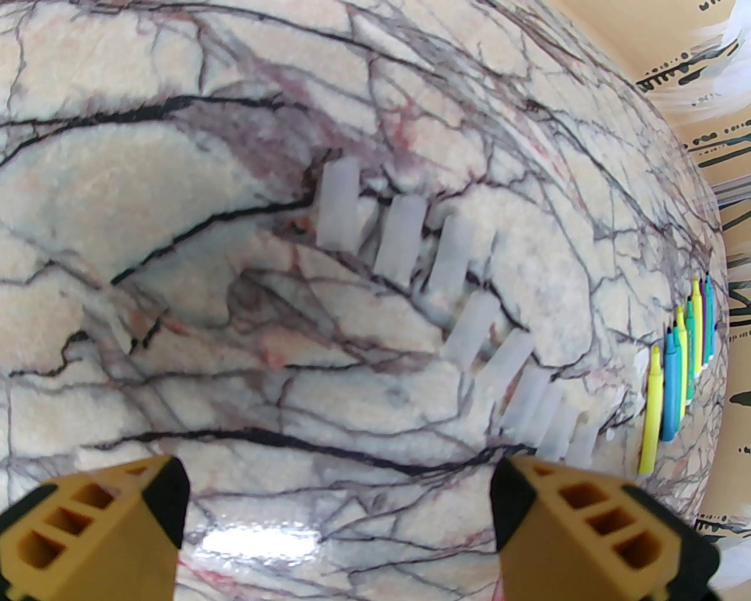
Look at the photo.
(1) How far ahead along the tool axis is the loose caps from the TCP?
Solution: Approximately 89 mm.
(2) The loose caps, left of the hand or right of it?
Solution: Right.
